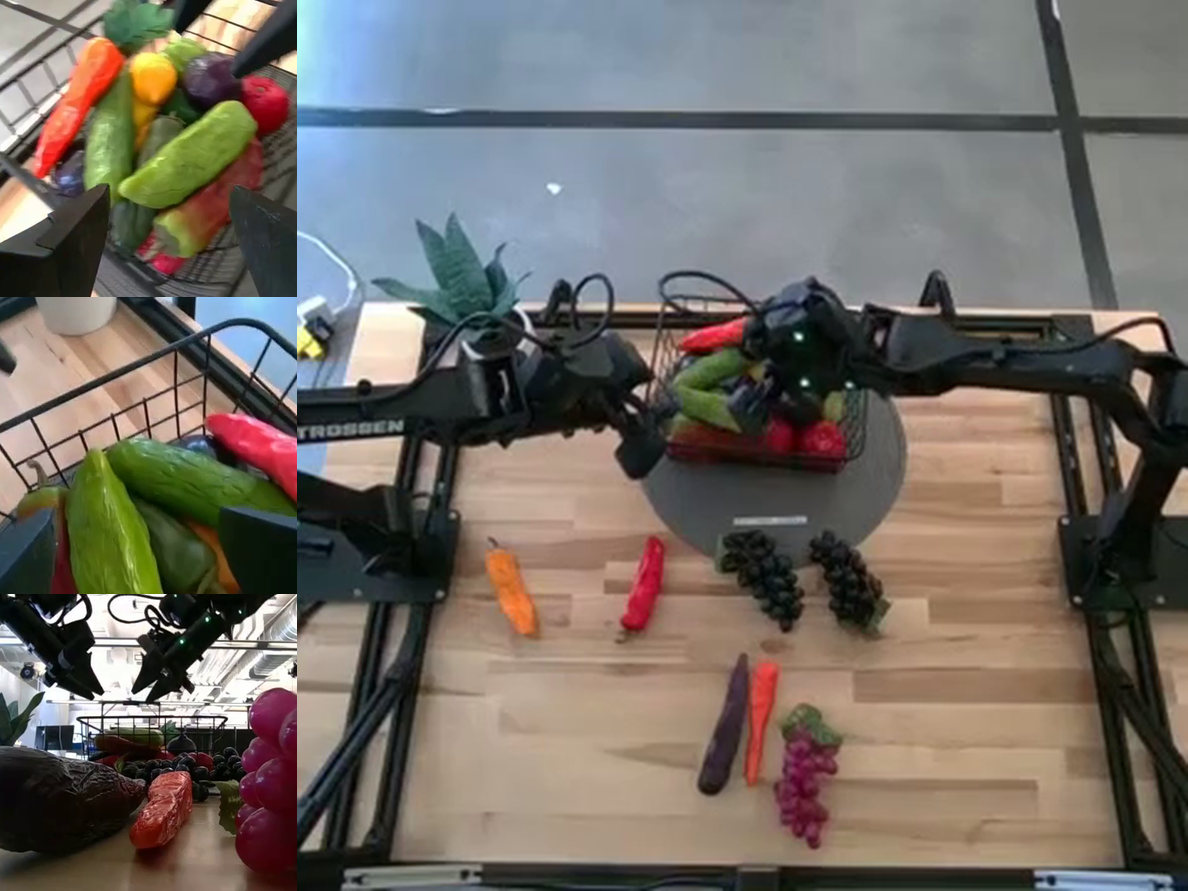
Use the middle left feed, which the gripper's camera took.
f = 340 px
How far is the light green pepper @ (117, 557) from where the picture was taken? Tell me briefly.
The distance between the lens and the light green pepper @ (117, 557) is 0.170 metres.

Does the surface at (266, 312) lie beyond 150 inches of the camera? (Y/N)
N.

